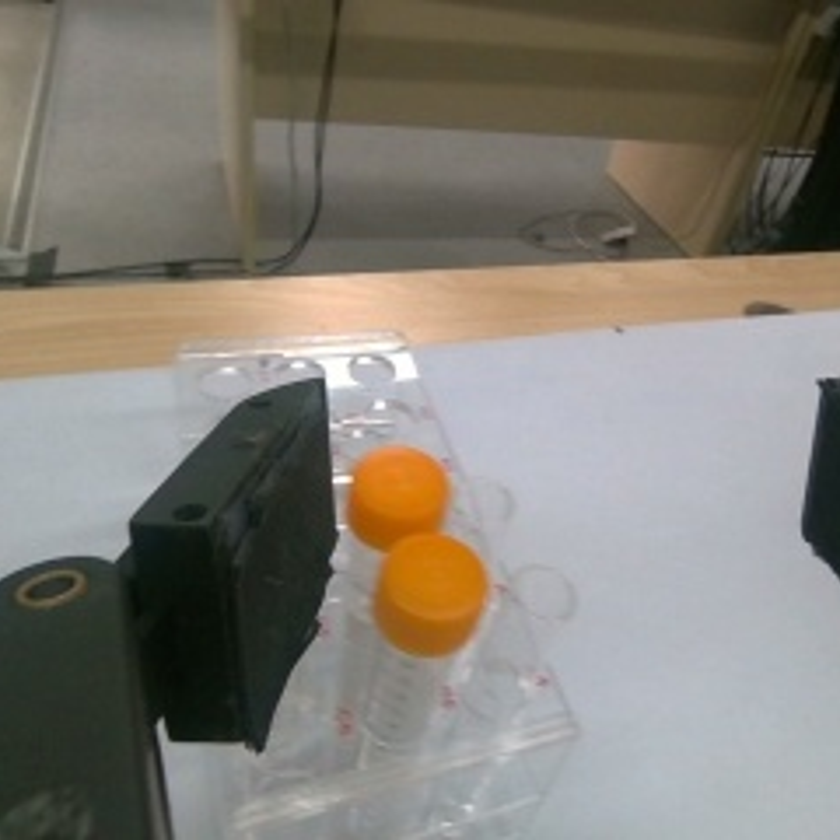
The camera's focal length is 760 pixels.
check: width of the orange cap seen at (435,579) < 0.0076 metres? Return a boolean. False
